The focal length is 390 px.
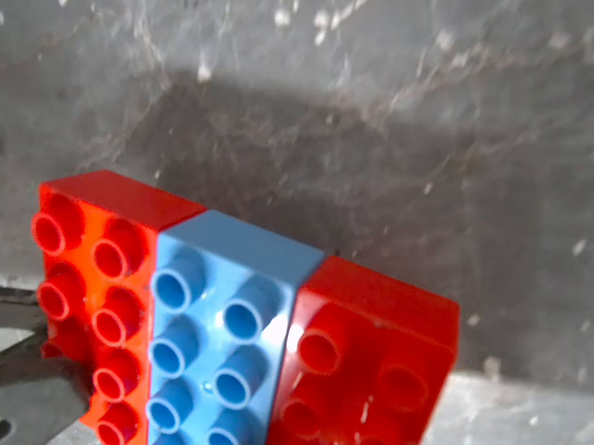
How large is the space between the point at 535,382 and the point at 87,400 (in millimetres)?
122

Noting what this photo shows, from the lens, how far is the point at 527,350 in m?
0.097

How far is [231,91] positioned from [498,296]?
8.8 cm

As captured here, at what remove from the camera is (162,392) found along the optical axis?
3.67 inches

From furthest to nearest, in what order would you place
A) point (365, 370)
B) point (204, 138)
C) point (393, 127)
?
point (204, 138), point (393, 127), point (365, 370)

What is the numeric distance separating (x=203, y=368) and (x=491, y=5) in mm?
98

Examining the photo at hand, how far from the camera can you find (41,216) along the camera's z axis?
0.098m

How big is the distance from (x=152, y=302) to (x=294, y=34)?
0.070 metres

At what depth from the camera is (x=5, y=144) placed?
15.2 cm

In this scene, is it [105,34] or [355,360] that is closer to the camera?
[355,360]

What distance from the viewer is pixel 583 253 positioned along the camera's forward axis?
0.086 meters

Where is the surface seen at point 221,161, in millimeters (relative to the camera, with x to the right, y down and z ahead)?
(-21, -16, 119)

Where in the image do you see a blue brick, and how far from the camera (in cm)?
(219,338), 8.7 cm

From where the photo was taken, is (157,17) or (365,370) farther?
(157,17)

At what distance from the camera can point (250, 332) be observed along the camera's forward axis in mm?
79

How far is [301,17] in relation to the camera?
0.327 feet

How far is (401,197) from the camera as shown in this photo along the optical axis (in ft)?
0.330

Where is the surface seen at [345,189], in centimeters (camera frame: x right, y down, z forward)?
(1.4, -0.8, 10.6)
